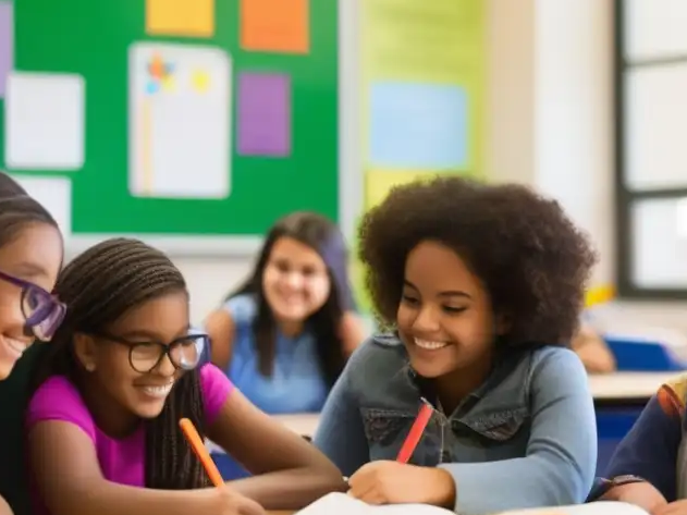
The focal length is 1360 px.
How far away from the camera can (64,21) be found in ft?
14.8

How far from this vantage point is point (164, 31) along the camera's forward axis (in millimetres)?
4657

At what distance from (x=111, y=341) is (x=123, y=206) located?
2.96 metres

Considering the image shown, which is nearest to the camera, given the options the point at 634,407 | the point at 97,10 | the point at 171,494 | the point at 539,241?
the point at 171,494

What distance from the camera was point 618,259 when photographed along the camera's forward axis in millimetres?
5504

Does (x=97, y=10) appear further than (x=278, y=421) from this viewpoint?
Yes

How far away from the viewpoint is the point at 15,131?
4403mm

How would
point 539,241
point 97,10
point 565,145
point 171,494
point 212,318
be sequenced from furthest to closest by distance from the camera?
1. point 565,145
2. point 97,10
3. point 212,318
4. point 539,241
5. point 171,494

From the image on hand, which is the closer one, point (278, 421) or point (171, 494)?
point (171, 494)

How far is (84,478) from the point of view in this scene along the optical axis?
5.11 feet

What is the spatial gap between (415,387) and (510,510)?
310mm

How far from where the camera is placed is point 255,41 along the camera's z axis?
4.81 metres

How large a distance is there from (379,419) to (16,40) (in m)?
2.93

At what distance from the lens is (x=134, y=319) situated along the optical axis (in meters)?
1.65

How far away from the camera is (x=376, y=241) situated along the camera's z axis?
77.0 inches

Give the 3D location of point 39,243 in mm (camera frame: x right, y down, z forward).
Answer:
(-320, -15, 1424)

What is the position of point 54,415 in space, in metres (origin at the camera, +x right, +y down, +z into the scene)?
(-0.35, 0.19, 1.62)

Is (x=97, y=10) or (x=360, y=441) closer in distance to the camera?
(x=360, y=441)

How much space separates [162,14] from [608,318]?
1941 millimetres

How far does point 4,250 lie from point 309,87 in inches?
140

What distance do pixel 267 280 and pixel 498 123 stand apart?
7.15 feet

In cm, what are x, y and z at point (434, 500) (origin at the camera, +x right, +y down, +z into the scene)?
(11, 29, 159)

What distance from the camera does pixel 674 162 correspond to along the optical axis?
538 cm
